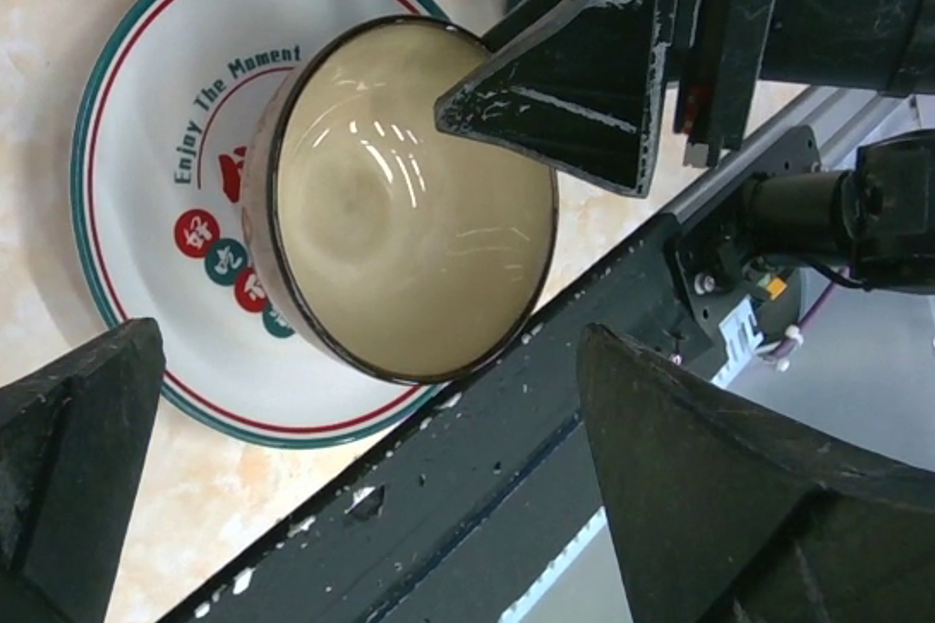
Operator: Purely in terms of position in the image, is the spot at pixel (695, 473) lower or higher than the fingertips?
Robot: In the image, the spot at pixel (695, 473) appears lower than the fingertips.
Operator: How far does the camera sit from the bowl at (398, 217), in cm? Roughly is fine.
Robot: I'd say 32 centimetres.
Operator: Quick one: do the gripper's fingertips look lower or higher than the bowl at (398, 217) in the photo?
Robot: The gripper's fingertips are lower in the photo.
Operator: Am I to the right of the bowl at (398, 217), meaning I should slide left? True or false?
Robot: false
